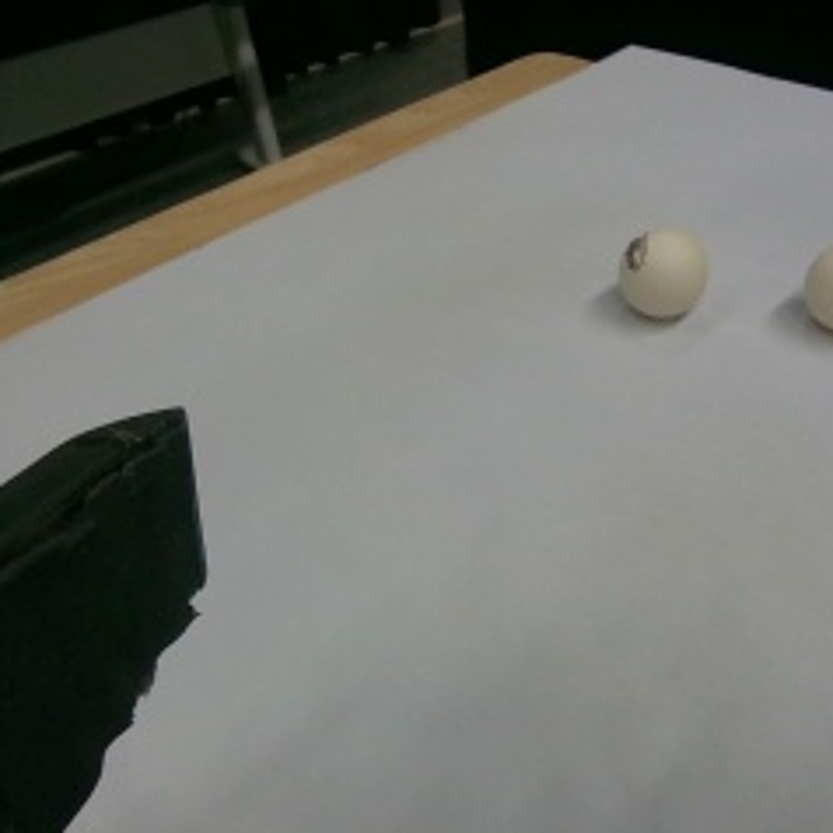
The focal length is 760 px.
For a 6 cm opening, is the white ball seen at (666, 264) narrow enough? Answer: yes
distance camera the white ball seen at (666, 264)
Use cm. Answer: 32.9 cm
